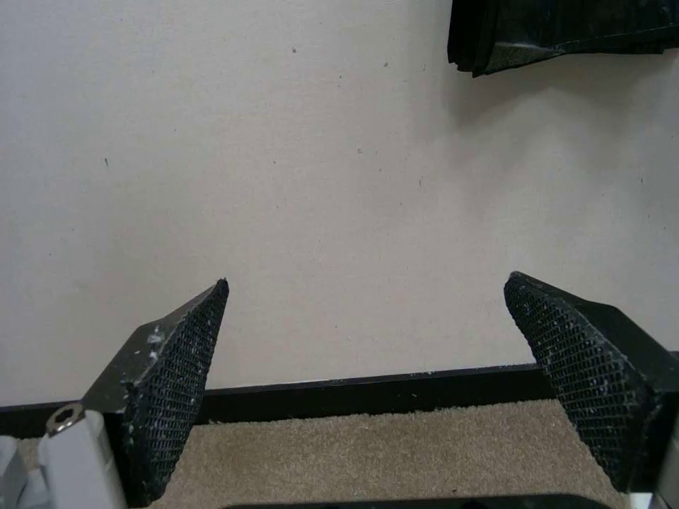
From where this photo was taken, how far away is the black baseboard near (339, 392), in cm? Approximately 55.4 cm
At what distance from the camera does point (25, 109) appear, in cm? Approximately 41.2 cm
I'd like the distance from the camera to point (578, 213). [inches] Approximately 17.7 in
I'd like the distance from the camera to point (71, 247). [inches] Approximately 18.7 in
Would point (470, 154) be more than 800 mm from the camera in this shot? No
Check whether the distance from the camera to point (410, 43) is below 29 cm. No
